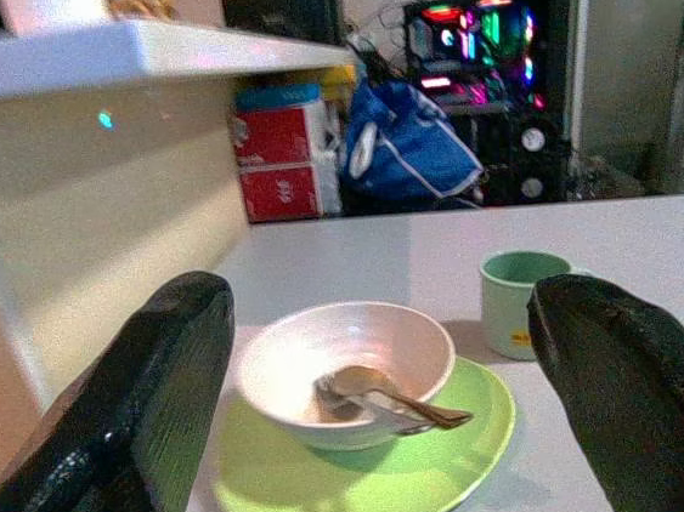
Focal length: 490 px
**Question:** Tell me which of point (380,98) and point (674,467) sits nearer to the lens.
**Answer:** point (674,467)

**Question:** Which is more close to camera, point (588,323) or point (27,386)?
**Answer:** point (588,323)

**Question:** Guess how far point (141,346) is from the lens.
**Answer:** about 2.7 in

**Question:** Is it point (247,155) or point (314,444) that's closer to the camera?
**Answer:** point (314,444)

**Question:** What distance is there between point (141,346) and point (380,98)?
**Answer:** about 37.7 in

